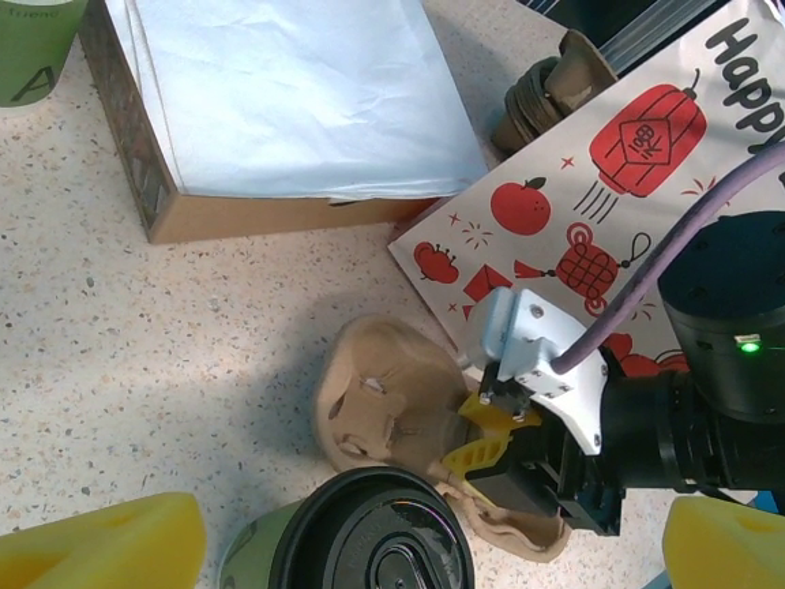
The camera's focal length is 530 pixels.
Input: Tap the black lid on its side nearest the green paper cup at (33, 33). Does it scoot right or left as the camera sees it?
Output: Right
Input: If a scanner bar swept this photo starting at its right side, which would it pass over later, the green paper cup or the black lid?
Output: The green paper cup
